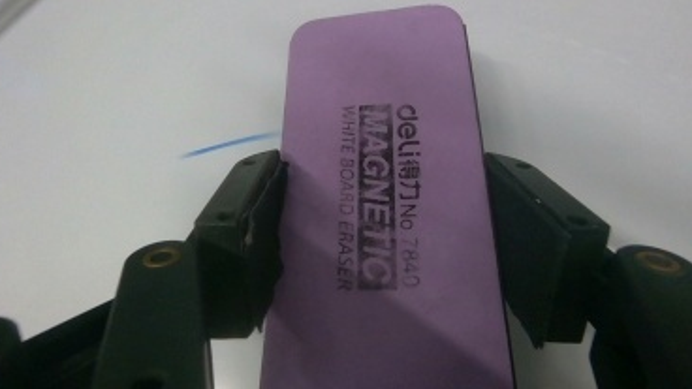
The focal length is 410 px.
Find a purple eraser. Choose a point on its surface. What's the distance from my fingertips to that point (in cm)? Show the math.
Where the fingertips would meet: at (372, 187), depth ≈ 11.2 cm
Purple eraser: at (386, 320), depth ≈ 7.5 cm
Forward = object depth − fingertip depth = 7.5 − 11.2 = -3.7 cm
Right of the fingertips ≈ 0.0 cm
Down from the fingertips ≈ 2.2 cm
Total distance = √(forward² + right² + down²) = √((-3.7)² + 0.0² + 2.2²) = 4.3 cm
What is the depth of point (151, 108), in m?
0.159
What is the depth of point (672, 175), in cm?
11.3
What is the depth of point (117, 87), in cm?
16.7
